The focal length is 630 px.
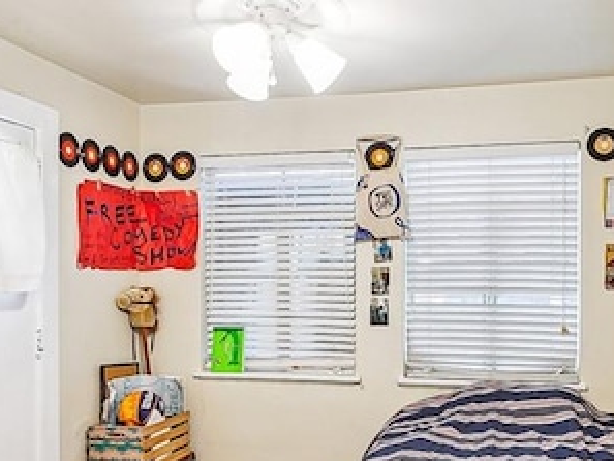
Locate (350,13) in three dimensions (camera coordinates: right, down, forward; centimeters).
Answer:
(19, -88, 269)

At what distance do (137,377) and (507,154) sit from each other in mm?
2479

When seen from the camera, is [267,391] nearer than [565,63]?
No

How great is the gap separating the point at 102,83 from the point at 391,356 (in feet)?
7.42

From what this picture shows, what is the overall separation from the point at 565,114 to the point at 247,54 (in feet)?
6.48

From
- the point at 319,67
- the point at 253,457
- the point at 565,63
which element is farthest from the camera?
the point at 253,457

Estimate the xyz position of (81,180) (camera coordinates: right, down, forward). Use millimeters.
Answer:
(-1205, -253, 3691)

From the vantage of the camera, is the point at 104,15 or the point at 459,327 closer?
the point at 104,15

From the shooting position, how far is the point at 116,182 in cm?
401

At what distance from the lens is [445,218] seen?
365 cm

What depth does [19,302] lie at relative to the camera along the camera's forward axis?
3.23m

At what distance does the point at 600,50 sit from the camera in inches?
118

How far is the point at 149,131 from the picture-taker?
4249 millimetres

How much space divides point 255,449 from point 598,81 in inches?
115

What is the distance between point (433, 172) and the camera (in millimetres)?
3694

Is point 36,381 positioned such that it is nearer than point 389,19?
No

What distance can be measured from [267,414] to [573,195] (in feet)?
7.26

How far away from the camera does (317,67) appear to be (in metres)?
2.51

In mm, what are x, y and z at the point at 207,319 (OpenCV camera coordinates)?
(-604, 570, 4055)

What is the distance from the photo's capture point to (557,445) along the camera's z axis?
2.42m

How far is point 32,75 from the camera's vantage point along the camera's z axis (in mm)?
3372

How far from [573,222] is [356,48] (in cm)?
151

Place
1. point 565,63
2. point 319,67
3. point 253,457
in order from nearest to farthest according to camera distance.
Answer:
1. point 319,67
2. point 565,63
3. point 253,457
